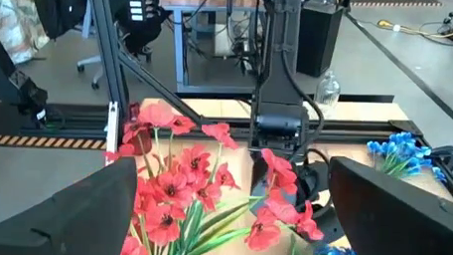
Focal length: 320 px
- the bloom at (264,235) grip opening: 2.3 centimetres
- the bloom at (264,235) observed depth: 25.5 centimetres
